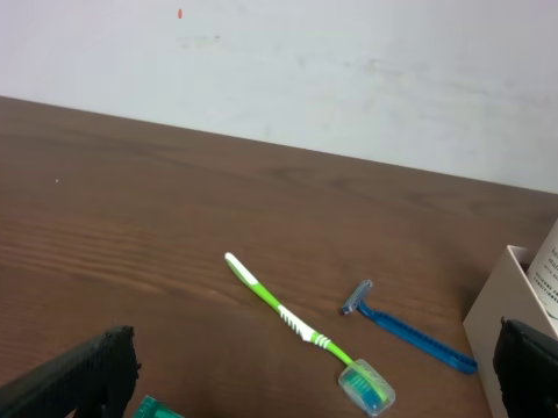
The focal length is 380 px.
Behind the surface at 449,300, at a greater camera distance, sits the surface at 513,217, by 15.7 cm.
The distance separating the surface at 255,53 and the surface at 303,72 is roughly 7.6 cm.
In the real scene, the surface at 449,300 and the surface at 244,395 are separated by 21.9 cm, point to point.
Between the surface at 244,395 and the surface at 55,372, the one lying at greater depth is the surface at 244,395.
